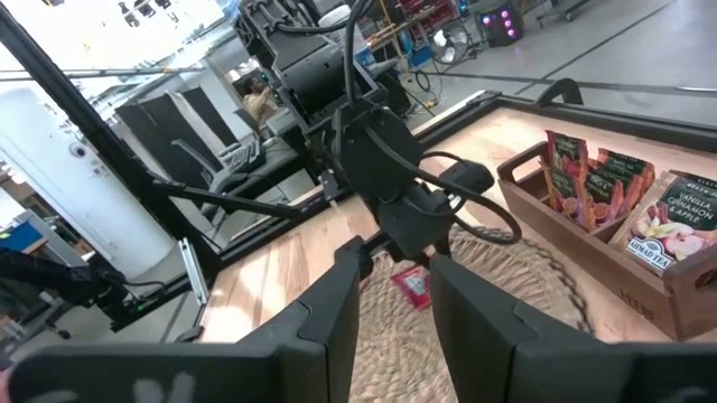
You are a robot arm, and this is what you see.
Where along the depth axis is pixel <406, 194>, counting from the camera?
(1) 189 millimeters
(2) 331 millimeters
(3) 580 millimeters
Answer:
2
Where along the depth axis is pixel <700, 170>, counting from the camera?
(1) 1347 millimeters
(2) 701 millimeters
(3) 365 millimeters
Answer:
3
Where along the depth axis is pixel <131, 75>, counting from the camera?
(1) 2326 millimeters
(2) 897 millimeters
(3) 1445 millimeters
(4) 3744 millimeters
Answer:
4
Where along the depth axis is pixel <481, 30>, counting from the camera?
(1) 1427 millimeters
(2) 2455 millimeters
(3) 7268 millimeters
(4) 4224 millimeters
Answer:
4
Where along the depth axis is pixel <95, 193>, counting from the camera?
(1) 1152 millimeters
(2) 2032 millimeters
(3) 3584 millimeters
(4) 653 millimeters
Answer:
3
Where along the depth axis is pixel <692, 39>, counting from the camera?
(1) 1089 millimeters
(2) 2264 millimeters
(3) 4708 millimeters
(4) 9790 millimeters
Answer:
2
